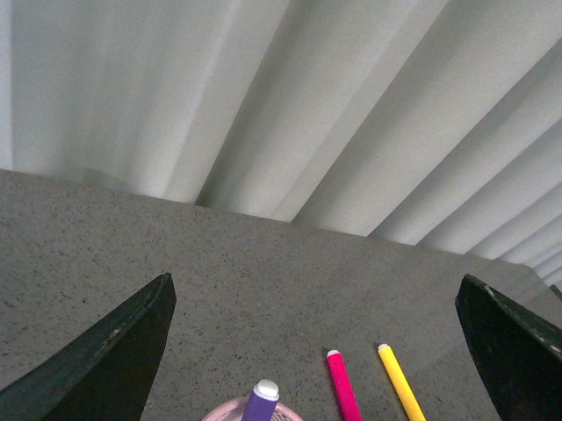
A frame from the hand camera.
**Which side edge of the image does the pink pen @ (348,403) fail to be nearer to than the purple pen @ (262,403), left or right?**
left

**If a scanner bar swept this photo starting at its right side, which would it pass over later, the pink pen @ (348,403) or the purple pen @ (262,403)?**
the purple pen

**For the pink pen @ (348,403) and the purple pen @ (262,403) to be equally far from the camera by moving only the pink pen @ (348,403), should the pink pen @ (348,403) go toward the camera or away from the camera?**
toward the camera

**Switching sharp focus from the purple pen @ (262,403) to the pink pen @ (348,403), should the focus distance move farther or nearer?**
farther

